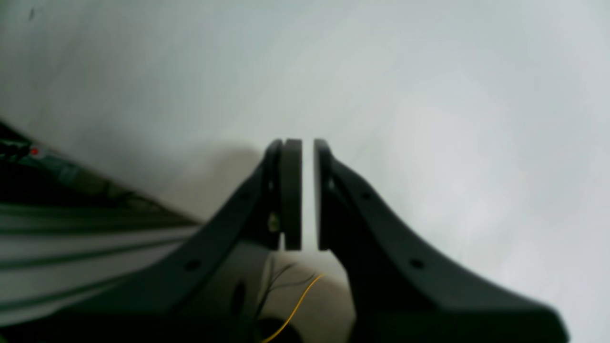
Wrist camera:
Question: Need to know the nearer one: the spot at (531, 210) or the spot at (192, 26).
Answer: the spot at (531, 210)

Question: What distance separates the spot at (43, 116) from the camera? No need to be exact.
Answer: 20 cm

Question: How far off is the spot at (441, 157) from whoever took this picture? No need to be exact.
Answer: 19 cm

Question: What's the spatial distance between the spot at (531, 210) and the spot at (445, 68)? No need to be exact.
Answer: 12 cm

